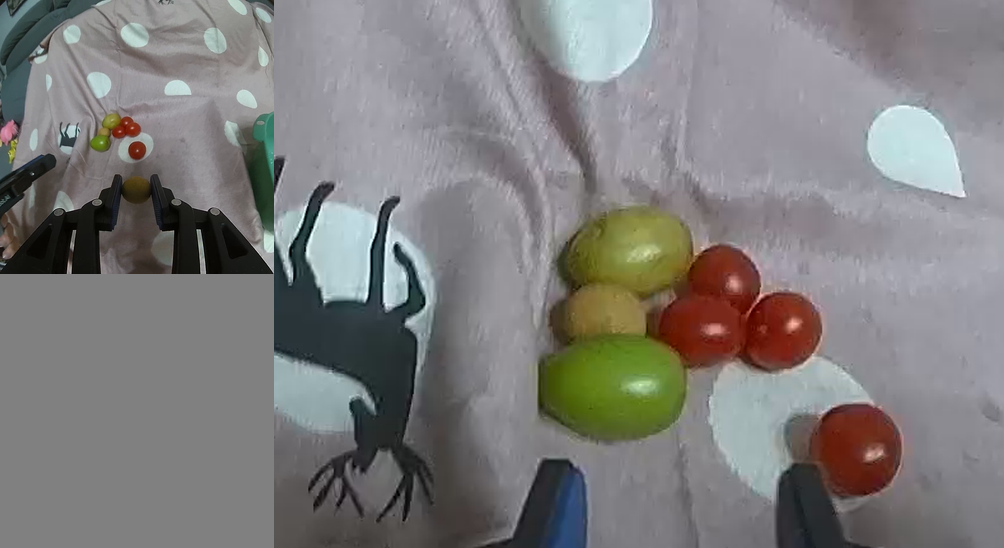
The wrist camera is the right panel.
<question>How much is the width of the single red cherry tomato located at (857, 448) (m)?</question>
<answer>Somewhere near 0.031m.</answer>
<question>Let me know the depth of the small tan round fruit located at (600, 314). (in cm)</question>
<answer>It's 25.3cm away.</answer>
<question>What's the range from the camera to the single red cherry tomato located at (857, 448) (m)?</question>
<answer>0.243m from the camera.</answer>
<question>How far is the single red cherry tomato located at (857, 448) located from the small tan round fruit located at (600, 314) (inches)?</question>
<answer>Roughly 3.7in.</answer>
